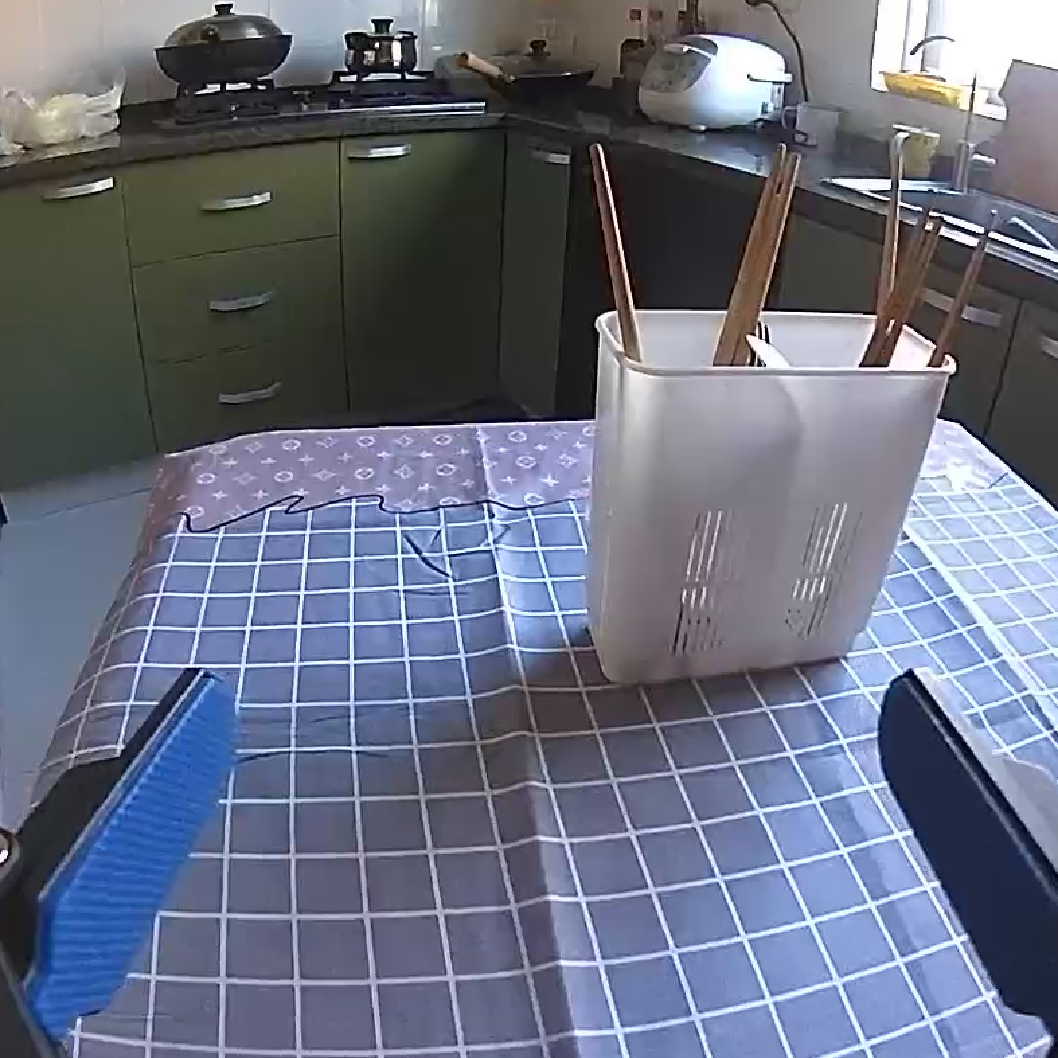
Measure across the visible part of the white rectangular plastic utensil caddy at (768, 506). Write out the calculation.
True span ~ 16.4 cm
Endpoints: (763, 667), (776, 314)
Span in the image = sqrt((776 - 763)**2 + (667 - 314)**2) = 353 px
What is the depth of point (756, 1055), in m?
0.21
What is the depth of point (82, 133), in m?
1.53
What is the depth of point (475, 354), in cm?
208.5
